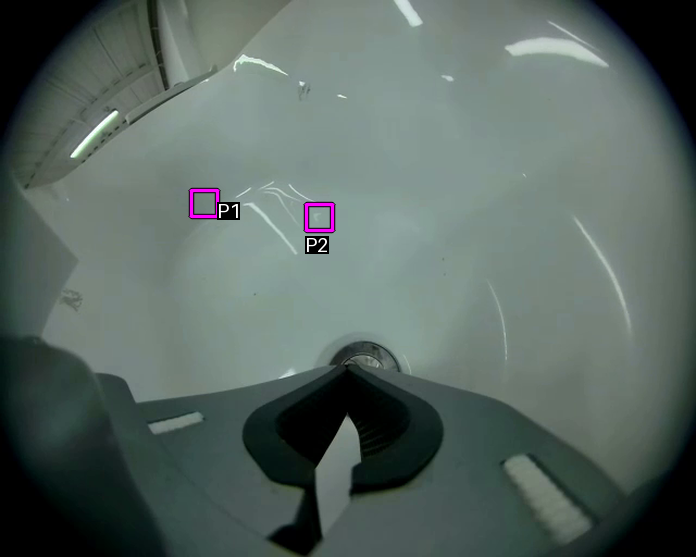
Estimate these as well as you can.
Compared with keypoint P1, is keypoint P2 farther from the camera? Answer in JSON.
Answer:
{"result": false}
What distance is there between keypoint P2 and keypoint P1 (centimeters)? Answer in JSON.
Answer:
{"result_cm": 52.9}
